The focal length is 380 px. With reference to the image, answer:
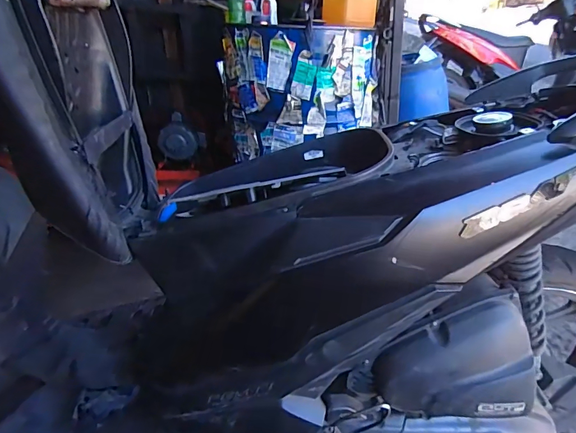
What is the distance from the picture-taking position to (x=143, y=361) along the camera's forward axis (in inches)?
25.81

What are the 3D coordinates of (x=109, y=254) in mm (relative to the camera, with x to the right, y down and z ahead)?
(-223, 45, 535)

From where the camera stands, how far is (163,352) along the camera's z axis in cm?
62.1

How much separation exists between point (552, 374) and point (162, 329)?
631 millimetres

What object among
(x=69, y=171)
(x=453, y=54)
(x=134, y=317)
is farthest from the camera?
(x=453, y=54)

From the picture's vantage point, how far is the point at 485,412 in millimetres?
510

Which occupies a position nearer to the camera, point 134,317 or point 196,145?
point 134,317

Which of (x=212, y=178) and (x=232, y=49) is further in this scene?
(x=232, y=49)

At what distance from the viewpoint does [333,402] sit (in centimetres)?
56.9

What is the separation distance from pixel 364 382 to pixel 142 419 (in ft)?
1.071

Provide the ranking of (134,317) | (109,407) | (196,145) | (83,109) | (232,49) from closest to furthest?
(83,109) → (109,407) → (134,317) → (232,49) → (196,145)

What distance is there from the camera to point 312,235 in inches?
17.40

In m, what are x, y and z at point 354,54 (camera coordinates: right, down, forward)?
(0.222, -0.535, 1.201)

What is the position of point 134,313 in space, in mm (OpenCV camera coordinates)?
(-300, 188, 846)

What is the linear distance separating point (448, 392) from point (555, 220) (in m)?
0.257

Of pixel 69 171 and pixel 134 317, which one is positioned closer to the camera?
pixel 69 171

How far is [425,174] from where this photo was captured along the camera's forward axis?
0.457m

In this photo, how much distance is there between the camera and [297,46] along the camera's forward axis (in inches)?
45.33

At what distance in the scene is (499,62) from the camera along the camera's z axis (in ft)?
6.993

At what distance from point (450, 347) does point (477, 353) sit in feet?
0.121

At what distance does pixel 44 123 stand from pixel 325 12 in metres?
1.009

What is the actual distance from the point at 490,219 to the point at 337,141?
31.1 centimetres

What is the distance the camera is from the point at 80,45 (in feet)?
1.787
